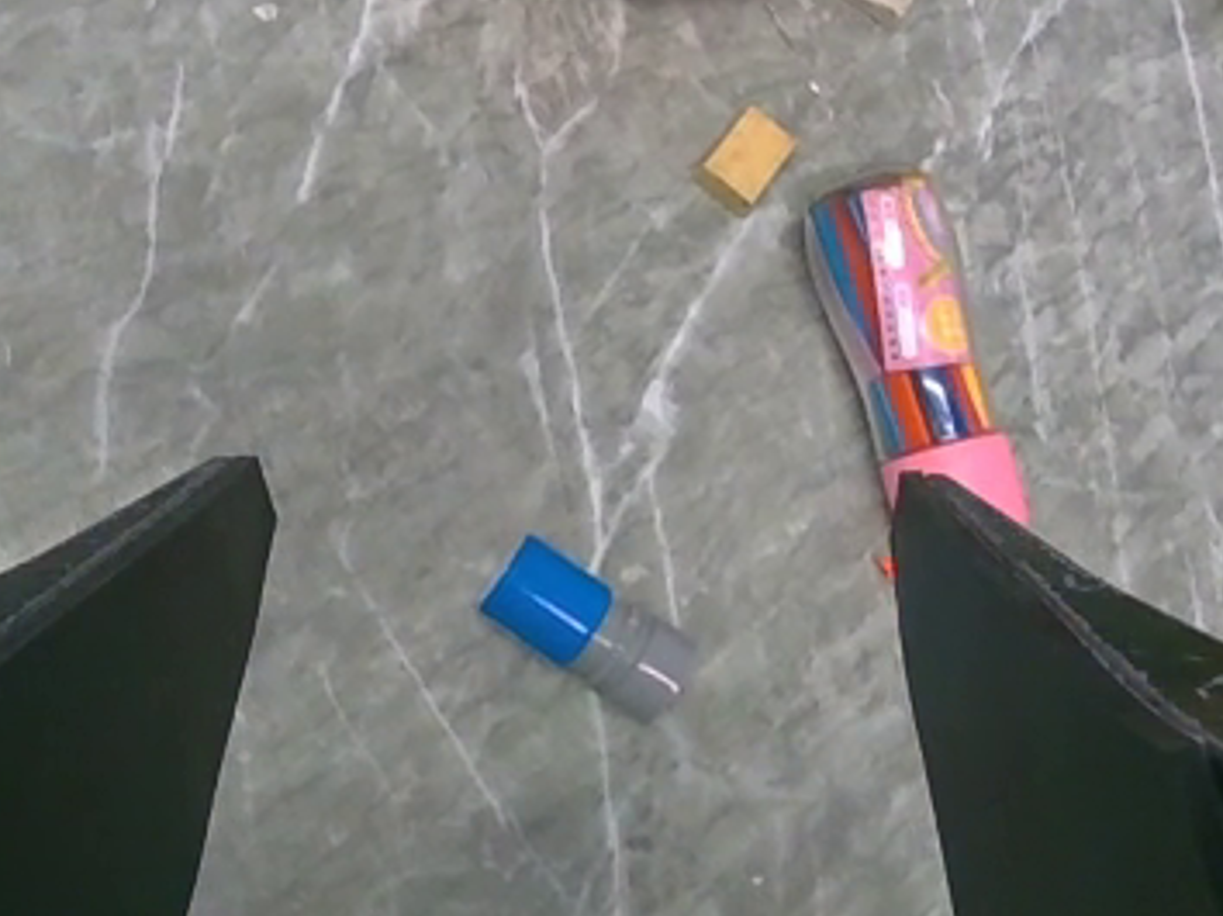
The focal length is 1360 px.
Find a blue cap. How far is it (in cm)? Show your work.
Location: (547, 603)
Opposite edges: (505, 573), (591, 631)
Span in pixels = √((591 − 505)² + (631 − 573)²) = 104 px
Real span ≈ 3.0 cm
Depth = focal length × real span / span in pixels = 1360 × 3.0 / 104 = 39.2 cm
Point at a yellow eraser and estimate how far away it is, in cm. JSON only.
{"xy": [747, 157], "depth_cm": 47.0}
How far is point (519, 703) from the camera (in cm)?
40.0
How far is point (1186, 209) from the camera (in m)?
0.549
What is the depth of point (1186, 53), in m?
0.576
